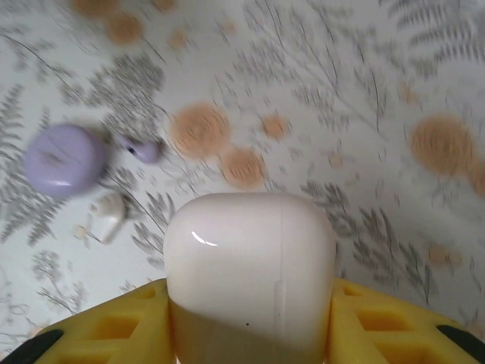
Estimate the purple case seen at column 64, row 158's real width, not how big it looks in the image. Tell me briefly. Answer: In reality, the purple case seen at column 64, row 158 is 4.7 centimetres wide.
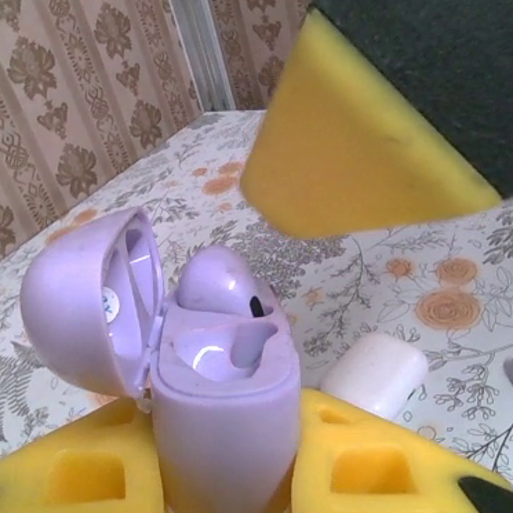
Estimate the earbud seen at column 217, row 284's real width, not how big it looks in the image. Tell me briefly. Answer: In reality, the earbud seen at column 217, row 284 is 1.2 centimetres wide.
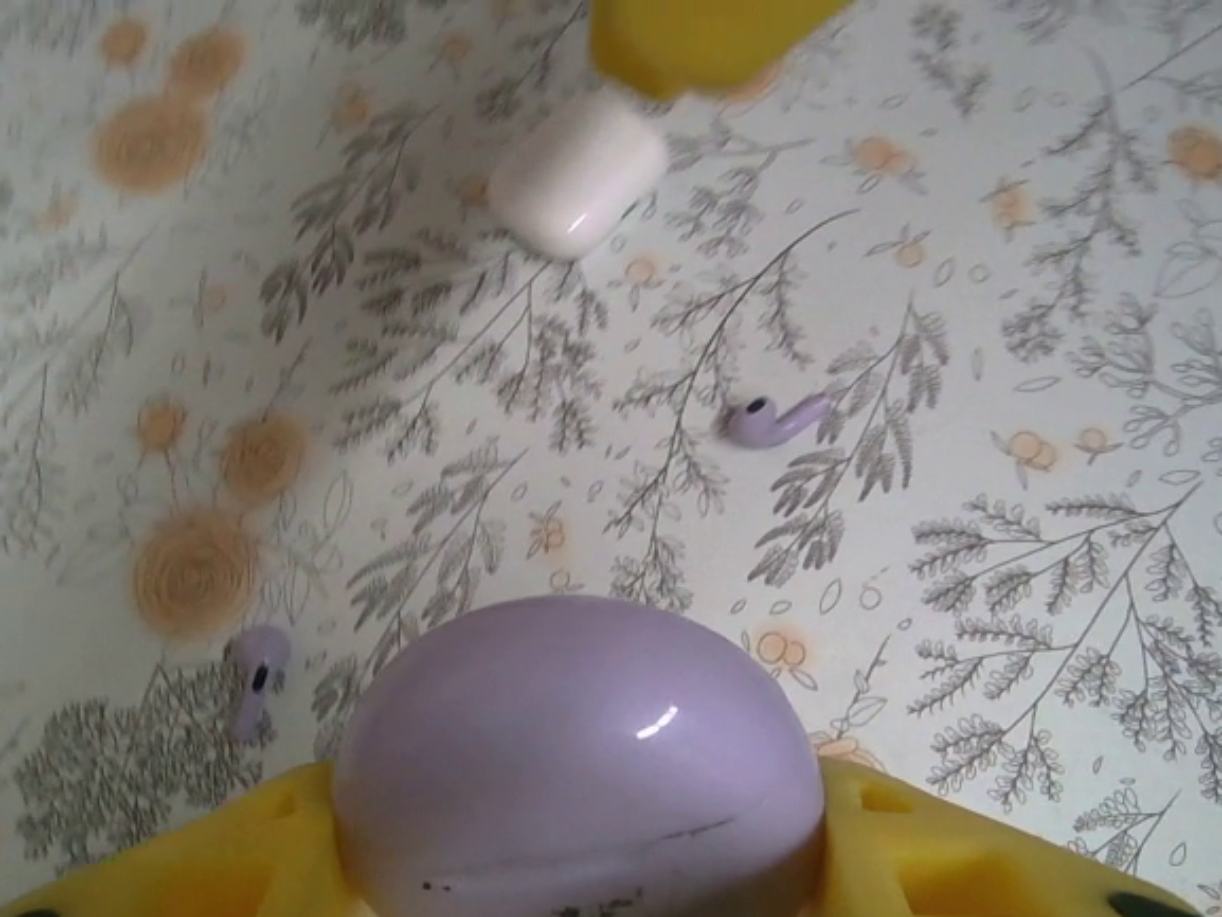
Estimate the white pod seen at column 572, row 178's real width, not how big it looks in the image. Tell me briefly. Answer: In reality, the white pod seen at column 572, row 178 is 5.8 centimetres wide.
